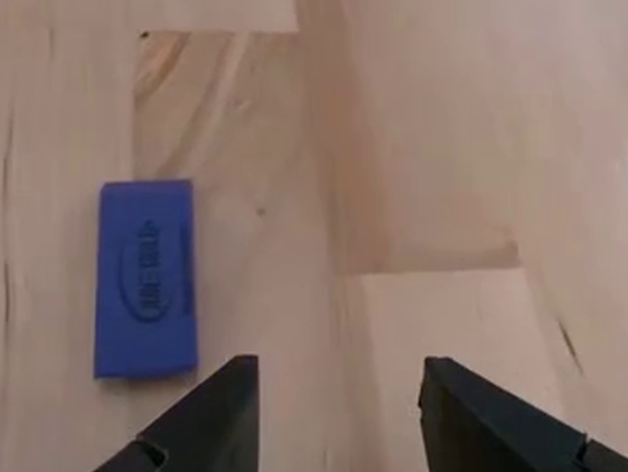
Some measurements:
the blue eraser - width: 2.0 cm.
